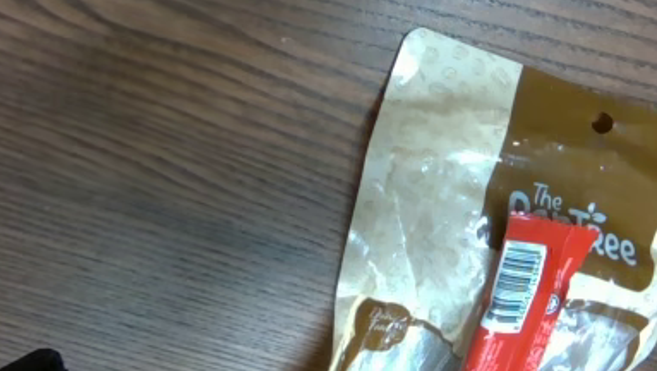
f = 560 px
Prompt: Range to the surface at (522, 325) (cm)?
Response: 18.9 cm

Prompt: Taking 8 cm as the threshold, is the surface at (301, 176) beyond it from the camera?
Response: Yes

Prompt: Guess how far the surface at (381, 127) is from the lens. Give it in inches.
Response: 7.9 in

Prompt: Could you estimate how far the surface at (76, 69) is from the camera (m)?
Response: 0.195 m

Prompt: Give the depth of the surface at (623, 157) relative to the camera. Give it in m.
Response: 0.200 m

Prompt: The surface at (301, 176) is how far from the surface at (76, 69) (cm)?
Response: 8.6 cm

